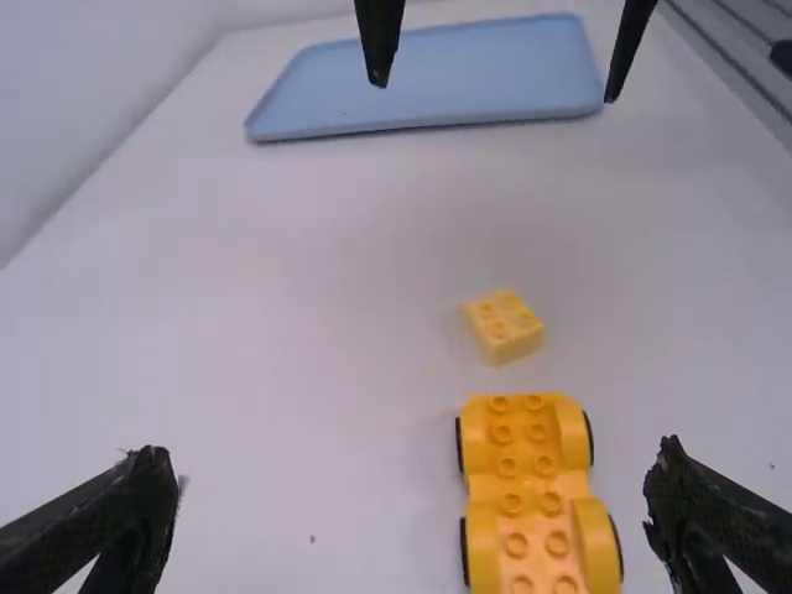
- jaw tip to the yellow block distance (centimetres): 18.3
